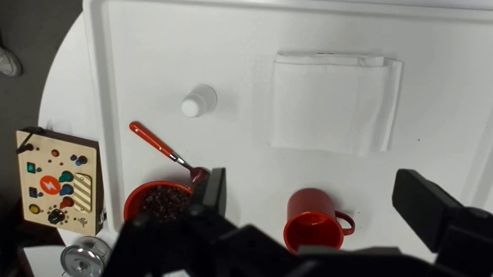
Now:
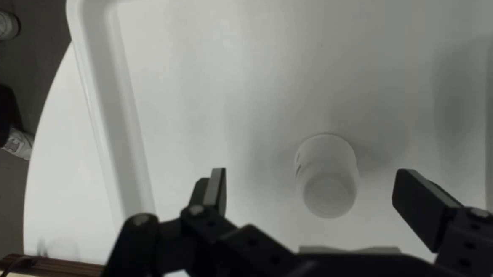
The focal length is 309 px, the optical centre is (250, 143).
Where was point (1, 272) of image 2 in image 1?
[28, 133]
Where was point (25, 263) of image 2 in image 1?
[41, 131]
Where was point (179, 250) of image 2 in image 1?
on the gripper
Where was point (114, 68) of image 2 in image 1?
[104, 33]
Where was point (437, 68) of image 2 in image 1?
[252, 63]
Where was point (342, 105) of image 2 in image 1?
[213, 73]
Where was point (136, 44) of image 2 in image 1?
[117, 23]
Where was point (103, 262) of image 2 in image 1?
[85, 137]
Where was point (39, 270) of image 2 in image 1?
[49, 135]
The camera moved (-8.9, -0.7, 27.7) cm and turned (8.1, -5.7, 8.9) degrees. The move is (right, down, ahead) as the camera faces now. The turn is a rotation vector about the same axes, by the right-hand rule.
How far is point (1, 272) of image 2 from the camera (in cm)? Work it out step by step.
Same point in image 1: (28, 133)
Lens distortion: small
With the camera's turn undone = (28, 133) rotated by (-8.1, 5.7, -8.9) degrees = (73, 207)
Shift in x = 73 - 1 = 72 px
Pixels from centre = 73 - 250 = -177 px
Depth = (focal length * move right - pixels from centre * move ahead) / shift = (309 * (-8.9) - (-177) * 27.7) / 72 = (-2750.1 - (-4902.9)) / 72 = 2152.8 / 72 = 29.9 cm
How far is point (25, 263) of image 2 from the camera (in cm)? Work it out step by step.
Same point in image 1: (41, 131)
Lens distortion: small
With the camera's turn undone = (41, 131) rotated by (-8.1, 5.7, -8.9) degrees = (85, 203)
Shift in x = 85 - 25 = 60 px
Pixels from centre = 85 - 250 = -165 px
Depth = (focal length * move right - pixels from centre * move ahead) / shift = (309 * (-8.9) - (-165) * 27.7) / 60 = (-2750.1 - (-4570.5)) / 60 = 1820.4 / 60 = 30.3 cm
